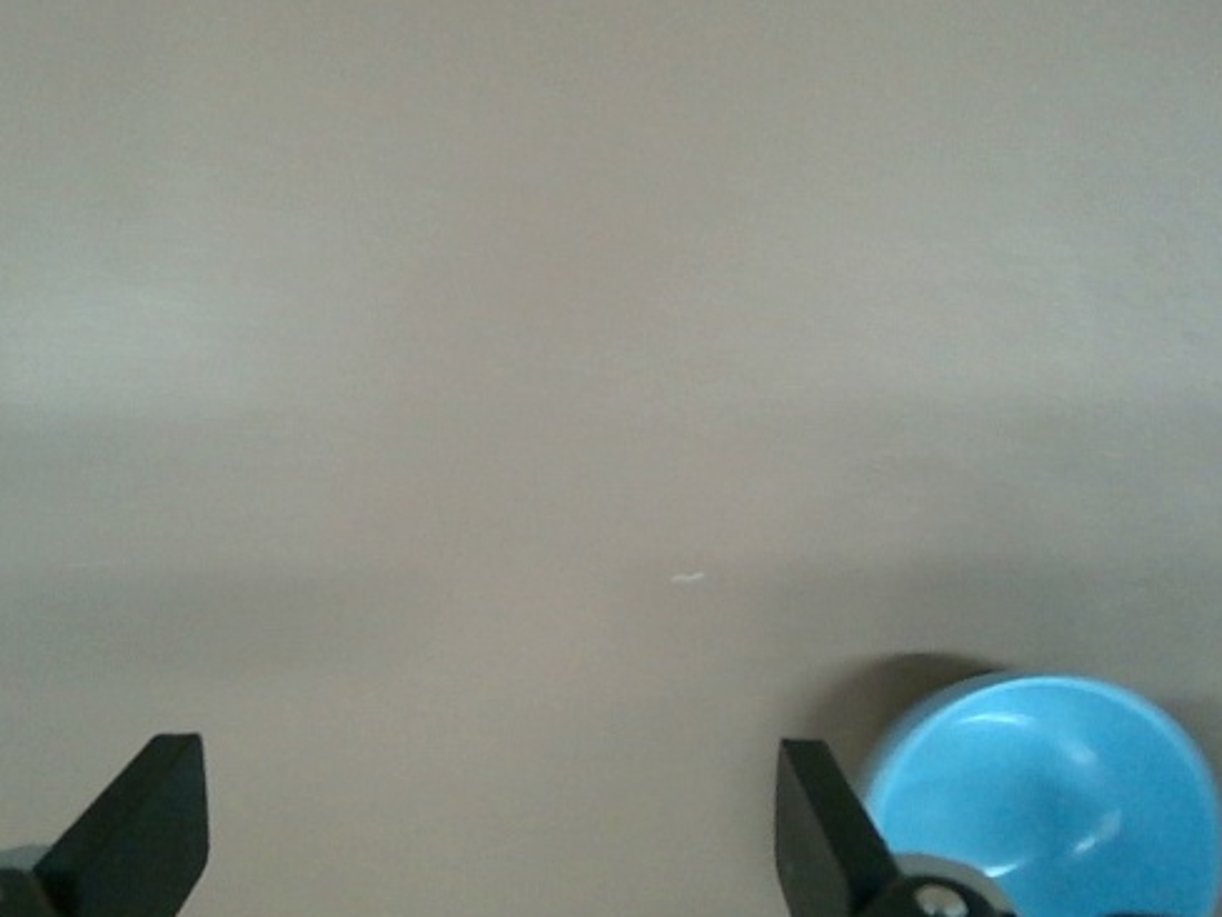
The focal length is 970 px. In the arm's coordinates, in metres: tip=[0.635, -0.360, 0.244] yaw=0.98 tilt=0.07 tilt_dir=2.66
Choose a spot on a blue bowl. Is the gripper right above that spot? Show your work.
Blue bowl: at (1052, 782)
Going straight down, the gripper lands at: (532, 565)
Error right in the picture ≈ 0.212 m
Error up in the picture ≈ -0.089 m
Picture right, in the arm's axes = (cos(yaw), sin(yaw)) = (cos(0.98), sin(0.98)) = (0.557, 0.830)
Picture up, in the arm's axes = (-sin(yaw), cos(yaw)) = (-0.830, 0.557)
Move = error right × picture right + error up × picture up = 0.212 × (0.557, 0.830) + (-0.089) × (-0.830, 0.557) = (0.192, 0.126) m
Target = tip + move = (0.635, -0.360) + (0.192, 0.126) = (0.827, -0.234) m
Length of the move = √(0.192² + 0.126²) = 0.230 m
Lined up (within 0.02 m)? 0.230 ≥ 0.02, so no
